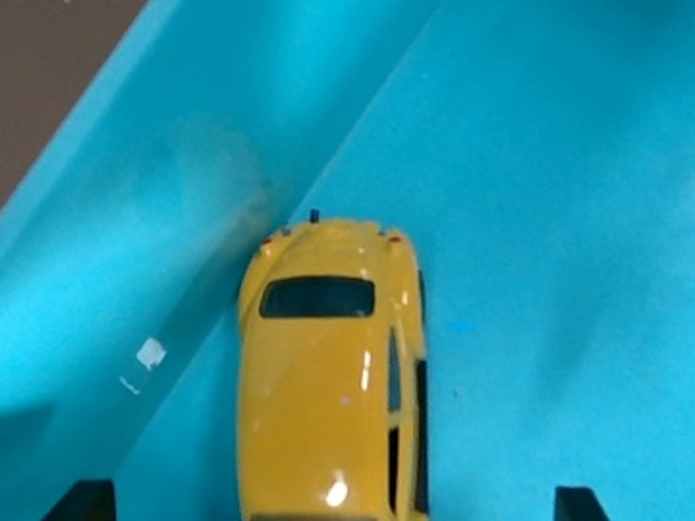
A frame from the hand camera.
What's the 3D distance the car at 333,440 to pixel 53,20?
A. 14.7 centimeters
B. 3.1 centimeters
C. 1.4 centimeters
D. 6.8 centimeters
A
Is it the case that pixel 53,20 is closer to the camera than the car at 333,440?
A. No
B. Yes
A
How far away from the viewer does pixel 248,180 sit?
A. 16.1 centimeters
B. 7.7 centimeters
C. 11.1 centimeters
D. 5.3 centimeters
A
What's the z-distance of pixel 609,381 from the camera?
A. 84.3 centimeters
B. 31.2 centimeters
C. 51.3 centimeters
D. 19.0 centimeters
D
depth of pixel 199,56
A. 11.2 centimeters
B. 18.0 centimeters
A
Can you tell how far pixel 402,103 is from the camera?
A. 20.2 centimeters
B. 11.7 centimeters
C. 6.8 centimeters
A
